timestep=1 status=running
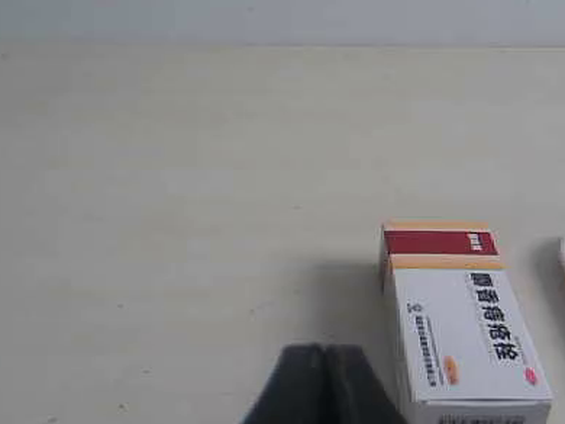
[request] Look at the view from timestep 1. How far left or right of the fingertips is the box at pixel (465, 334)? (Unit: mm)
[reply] Just about 64 mm right.
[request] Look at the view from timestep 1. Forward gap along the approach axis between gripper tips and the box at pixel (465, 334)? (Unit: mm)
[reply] About 187 mm.
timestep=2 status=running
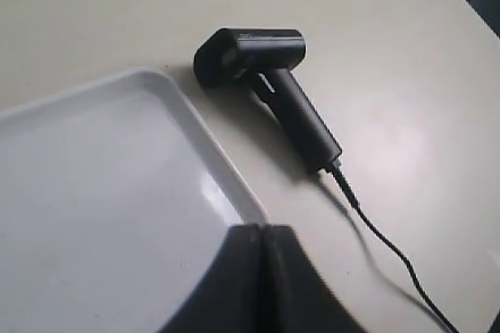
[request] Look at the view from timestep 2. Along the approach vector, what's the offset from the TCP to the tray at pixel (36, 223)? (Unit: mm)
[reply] About 238 mm.
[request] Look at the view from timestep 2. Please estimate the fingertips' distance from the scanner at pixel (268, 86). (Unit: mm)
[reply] The fingertips are 428 mm from the scanner at pixel (268, 86).
